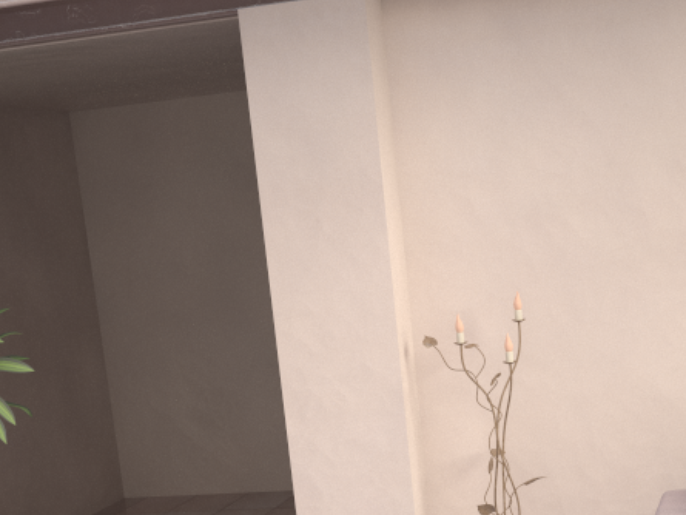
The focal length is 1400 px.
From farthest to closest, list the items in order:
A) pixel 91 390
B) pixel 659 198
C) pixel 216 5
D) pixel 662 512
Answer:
pixel 91 390
pixel 216 5
pixel 659 198
pixel 662 512

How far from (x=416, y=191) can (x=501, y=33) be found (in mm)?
536

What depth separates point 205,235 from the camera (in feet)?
24.0

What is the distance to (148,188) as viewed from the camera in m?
7.38

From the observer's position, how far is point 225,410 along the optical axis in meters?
7.34

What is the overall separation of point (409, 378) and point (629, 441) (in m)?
0.73

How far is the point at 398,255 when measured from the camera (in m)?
4.45

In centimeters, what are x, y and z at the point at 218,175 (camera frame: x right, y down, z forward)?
(-62, -39, 726)

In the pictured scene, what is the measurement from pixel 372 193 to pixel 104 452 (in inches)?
139

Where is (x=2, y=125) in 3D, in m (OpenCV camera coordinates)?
(-1.58, -0.59, 6.82)

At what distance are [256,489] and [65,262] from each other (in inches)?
59.3

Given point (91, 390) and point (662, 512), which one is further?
point (91, 390)

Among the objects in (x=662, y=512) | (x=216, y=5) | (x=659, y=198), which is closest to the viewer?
(x=662, y=512)

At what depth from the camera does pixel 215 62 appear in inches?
229

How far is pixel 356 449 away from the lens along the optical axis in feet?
14.5

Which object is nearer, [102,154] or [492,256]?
[492,256]

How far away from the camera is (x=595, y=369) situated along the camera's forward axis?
437 cm

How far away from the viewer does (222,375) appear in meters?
7.33

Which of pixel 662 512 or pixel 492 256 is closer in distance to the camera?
pixel 662 512

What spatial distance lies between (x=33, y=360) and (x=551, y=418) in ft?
10.6

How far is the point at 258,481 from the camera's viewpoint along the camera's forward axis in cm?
731

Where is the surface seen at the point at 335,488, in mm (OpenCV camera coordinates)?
(-27, 737, 4443)

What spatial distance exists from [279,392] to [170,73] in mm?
1898
